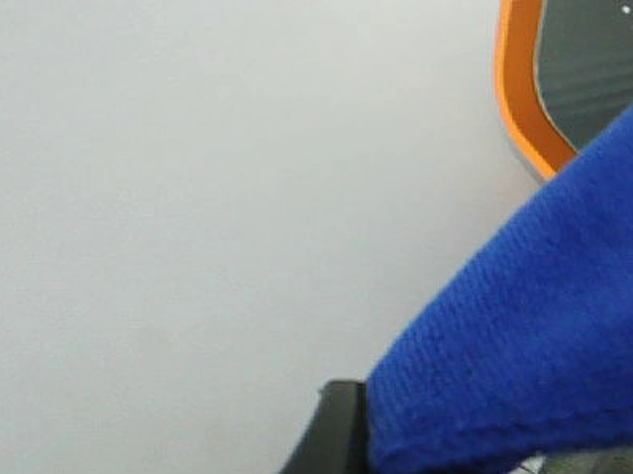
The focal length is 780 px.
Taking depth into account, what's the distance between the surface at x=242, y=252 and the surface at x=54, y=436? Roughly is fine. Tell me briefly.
Around 5 inches, point to point.

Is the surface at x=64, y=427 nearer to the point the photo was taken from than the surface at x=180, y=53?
yes

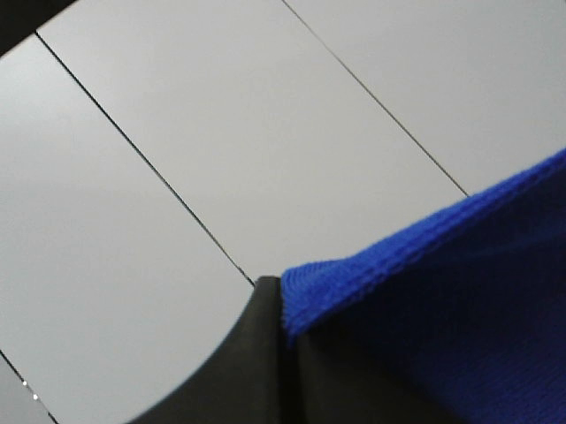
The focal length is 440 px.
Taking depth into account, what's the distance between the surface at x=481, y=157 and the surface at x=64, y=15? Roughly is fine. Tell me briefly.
Around 33 inches, point to point.

